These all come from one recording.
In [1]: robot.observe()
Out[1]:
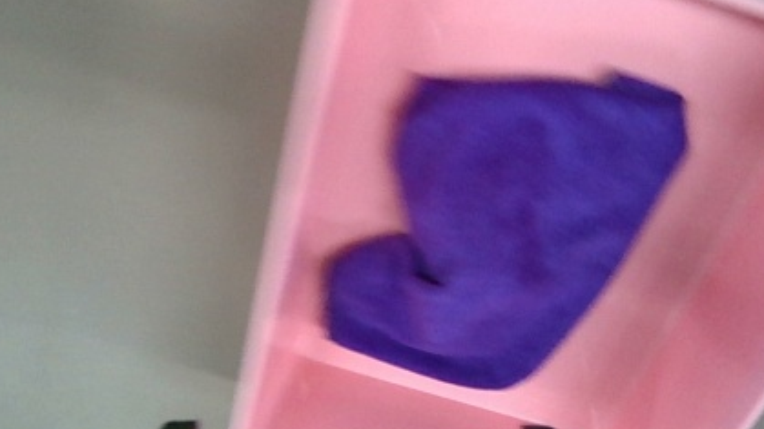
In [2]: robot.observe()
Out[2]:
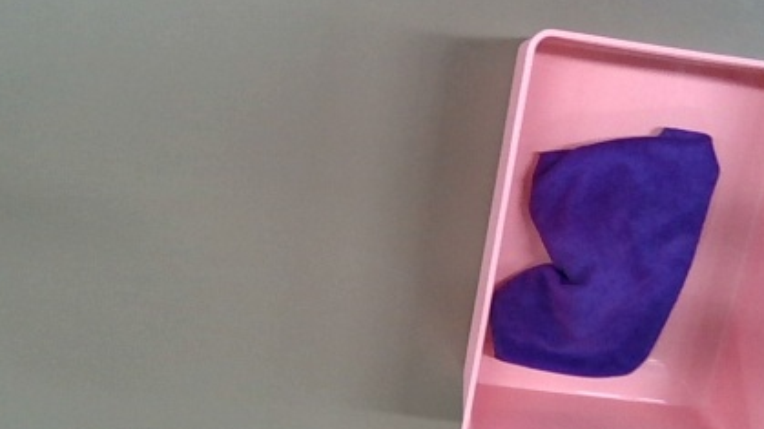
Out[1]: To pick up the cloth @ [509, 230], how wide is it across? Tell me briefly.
Roughly 13.8cm.
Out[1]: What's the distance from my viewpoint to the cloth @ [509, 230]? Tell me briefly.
Around 37.4cm.
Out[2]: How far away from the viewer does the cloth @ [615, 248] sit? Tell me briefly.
Close to 55.4cm.
